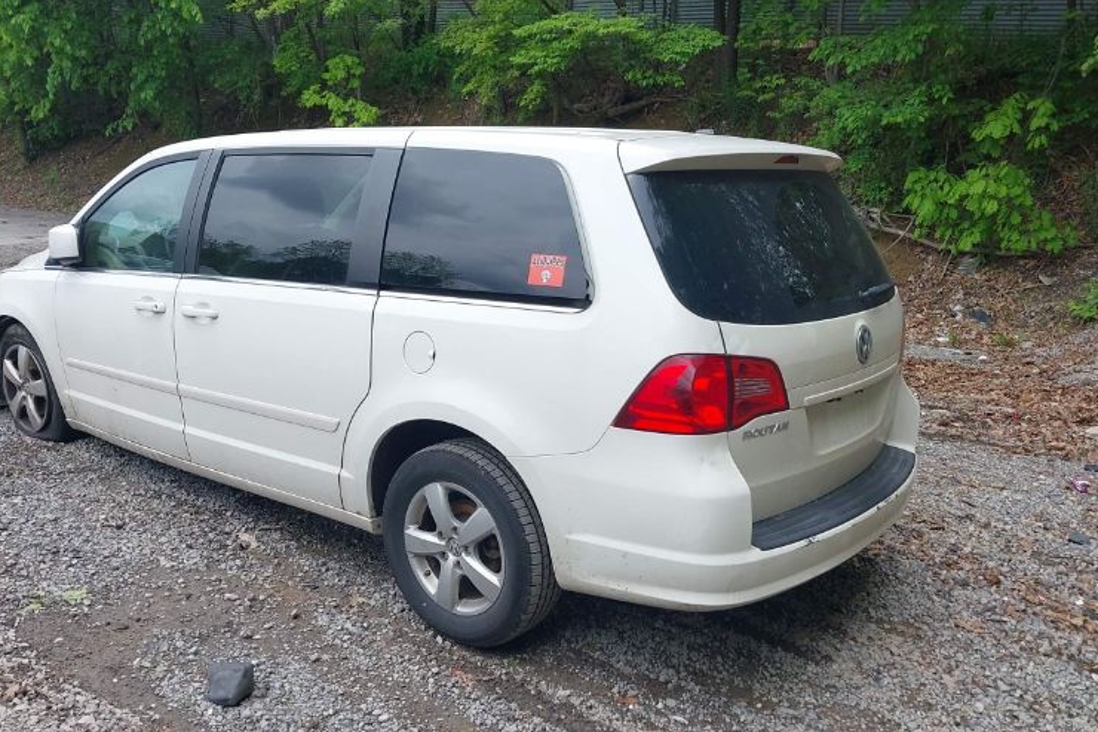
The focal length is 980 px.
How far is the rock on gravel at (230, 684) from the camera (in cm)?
332.8
